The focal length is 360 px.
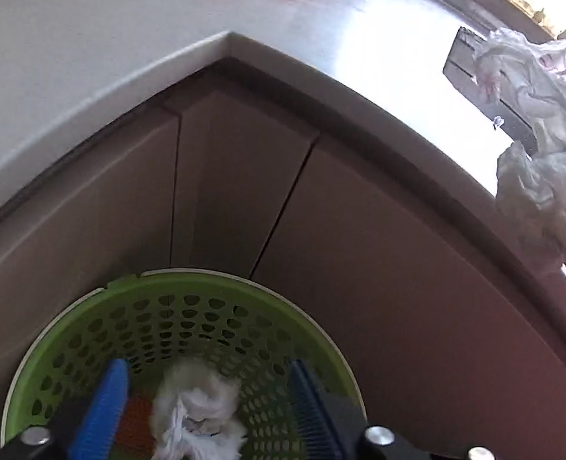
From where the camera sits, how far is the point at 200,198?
33.9 centimetres

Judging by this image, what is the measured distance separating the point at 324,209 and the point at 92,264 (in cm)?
17.3

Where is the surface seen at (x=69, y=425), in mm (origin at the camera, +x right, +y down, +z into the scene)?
(-50, 46, 66)

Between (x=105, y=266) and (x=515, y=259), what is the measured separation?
0.292 meters

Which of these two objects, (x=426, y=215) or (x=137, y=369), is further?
(x=137, y=369)

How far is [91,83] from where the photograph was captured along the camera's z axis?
139 millimetres

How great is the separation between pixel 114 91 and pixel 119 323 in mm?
202

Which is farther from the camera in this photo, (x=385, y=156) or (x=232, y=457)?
(x=232, y=457)

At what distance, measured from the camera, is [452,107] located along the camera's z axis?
0.228m

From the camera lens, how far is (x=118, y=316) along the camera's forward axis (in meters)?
0.263

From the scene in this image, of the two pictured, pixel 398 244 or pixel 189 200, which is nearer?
pixel 398 244

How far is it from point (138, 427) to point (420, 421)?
34.3 cm

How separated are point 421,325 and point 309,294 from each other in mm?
113

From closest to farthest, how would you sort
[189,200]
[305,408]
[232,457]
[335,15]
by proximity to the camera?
1. [305,408]
2. [335,15]
3. [189,200]
4. [232,457]

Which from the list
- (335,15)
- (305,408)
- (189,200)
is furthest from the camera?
(189,200)

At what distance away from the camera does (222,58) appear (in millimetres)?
208

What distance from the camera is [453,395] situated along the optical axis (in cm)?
29.4

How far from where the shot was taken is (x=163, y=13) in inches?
7.71

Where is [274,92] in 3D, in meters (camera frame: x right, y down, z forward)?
(-0.003, -0.091, 0.228)

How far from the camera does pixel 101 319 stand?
247 mm

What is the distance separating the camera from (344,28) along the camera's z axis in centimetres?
25.2

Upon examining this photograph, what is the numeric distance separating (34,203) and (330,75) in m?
0.172

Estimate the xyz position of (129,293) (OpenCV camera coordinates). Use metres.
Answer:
(-0.114, 0.046, 0.249)
